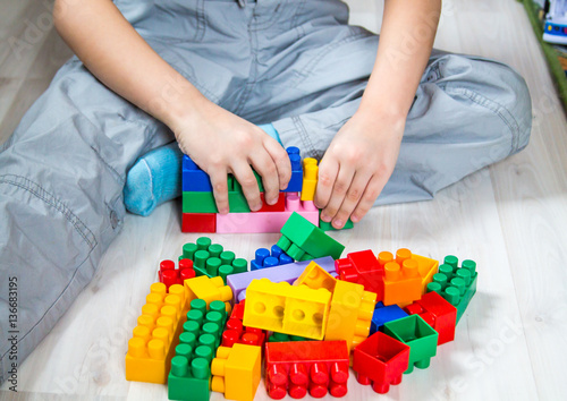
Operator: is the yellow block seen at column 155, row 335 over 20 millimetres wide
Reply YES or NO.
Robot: YES
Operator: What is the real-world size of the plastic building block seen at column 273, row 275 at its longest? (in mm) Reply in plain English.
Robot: Looks like 89 millimetres.
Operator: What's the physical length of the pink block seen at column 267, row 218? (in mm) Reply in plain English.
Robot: Roughly 92 millimetres.
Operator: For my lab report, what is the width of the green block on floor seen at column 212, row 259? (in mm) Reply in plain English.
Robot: Somewhere near 29 millimetres.
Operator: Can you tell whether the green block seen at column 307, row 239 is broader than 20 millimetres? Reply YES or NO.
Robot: YES
